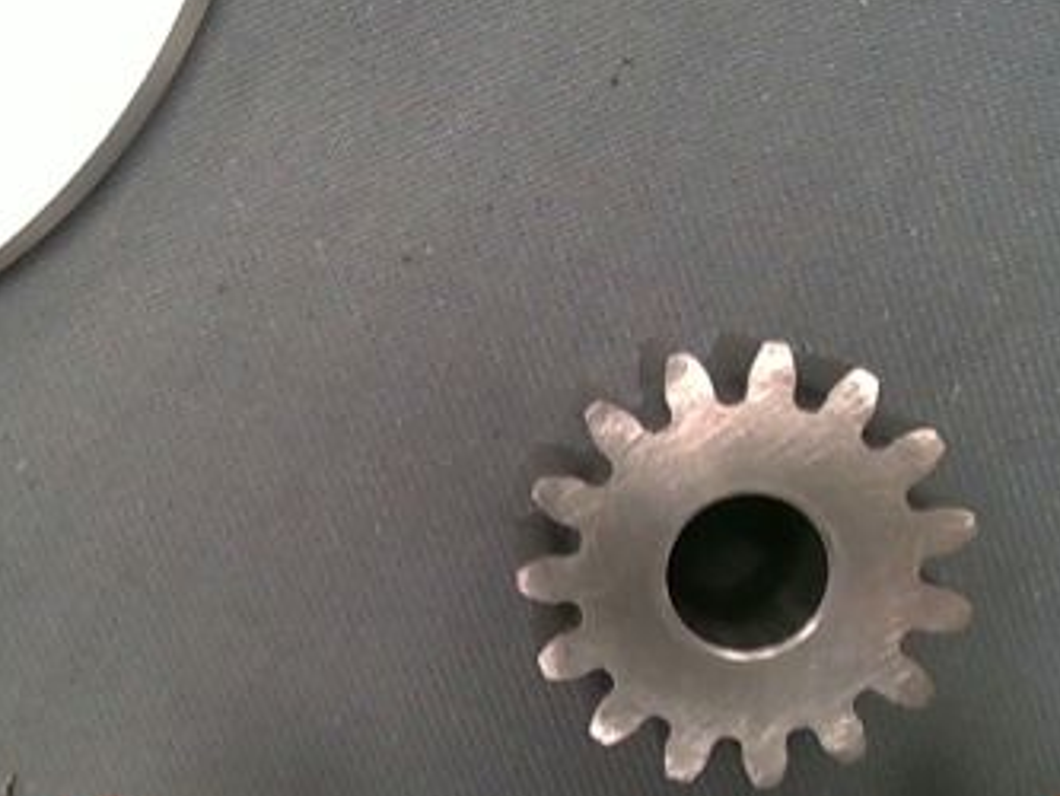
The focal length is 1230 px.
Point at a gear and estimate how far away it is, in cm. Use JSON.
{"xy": [743, 581], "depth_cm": 12.8}
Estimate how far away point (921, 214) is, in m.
0.132
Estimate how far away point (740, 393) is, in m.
0.113
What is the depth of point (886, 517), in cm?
11.3
